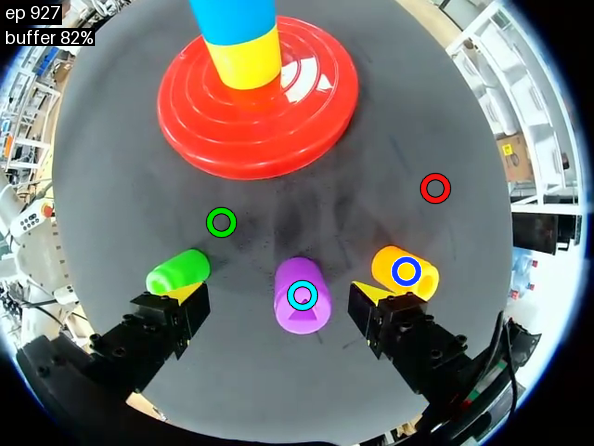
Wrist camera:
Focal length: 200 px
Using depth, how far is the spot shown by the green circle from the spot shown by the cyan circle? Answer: 8.5 cm
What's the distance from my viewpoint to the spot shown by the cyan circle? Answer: 9.0 cm
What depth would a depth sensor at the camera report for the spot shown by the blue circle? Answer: 10.3 cm
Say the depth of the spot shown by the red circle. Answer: 13.9 cm
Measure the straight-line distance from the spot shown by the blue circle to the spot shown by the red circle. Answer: 9.3 cm
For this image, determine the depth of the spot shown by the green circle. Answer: 14.3 cm
